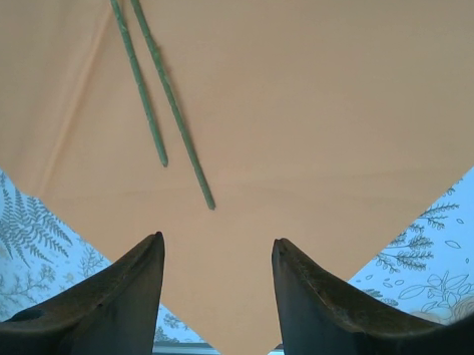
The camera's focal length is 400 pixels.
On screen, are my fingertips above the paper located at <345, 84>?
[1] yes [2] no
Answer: [2]
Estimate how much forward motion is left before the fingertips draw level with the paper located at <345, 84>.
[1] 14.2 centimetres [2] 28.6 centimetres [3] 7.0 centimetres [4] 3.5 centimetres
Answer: [1]
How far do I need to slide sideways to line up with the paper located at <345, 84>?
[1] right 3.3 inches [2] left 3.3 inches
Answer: [1]
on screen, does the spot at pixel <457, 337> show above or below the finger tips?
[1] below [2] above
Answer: [1]
